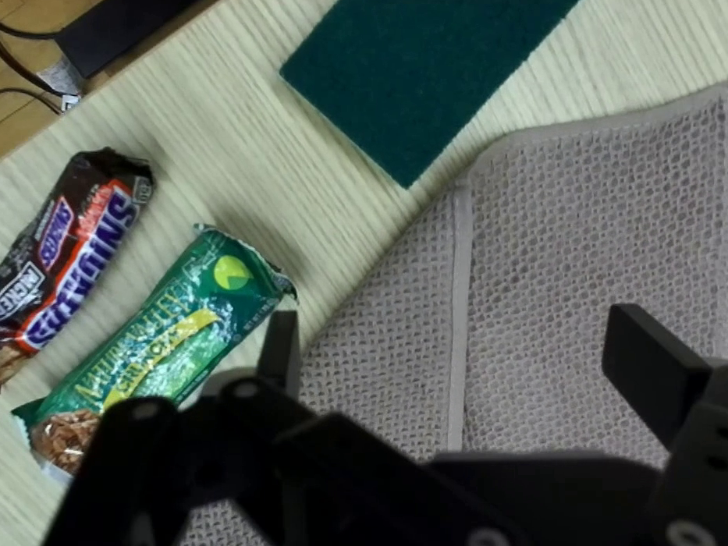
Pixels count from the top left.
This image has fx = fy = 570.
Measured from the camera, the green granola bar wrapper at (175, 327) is 23 cm away.
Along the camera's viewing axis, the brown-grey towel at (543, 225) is 26 cm out.
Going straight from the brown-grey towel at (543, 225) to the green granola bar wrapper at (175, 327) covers 17 cm.
